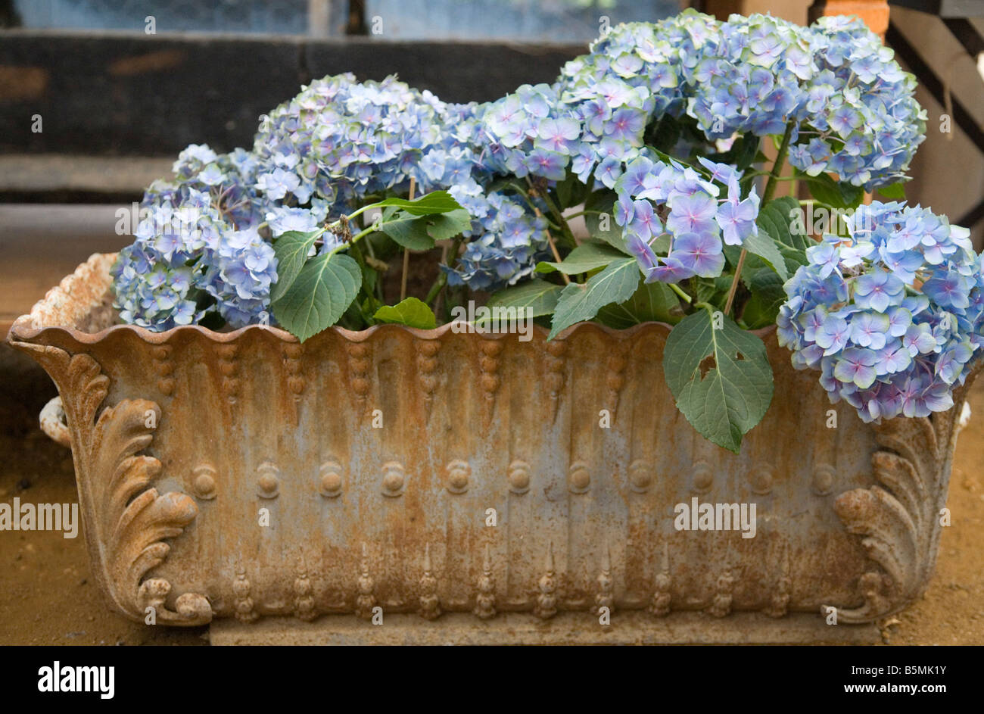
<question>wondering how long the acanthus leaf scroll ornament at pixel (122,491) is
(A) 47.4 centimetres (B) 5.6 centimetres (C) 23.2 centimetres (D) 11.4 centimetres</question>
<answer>(C)</answer>
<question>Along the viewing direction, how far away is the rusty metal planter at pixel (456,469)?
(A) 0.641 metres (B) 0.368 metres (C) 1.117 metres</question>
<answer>(C)</answer>
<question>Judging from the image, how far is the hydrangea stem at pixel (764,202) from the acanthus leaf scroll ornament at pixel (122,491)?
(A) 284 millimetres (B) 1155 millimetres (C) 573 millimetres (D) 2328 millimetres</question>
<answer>(C)</answer>
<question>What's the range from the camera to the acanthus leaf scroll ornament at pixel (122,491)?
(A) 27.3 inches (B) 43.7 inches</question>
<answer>(B)</answer>
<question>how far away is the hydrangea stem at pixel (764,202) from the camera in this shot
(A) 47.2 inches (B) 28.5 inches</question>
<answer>(A)</answer>
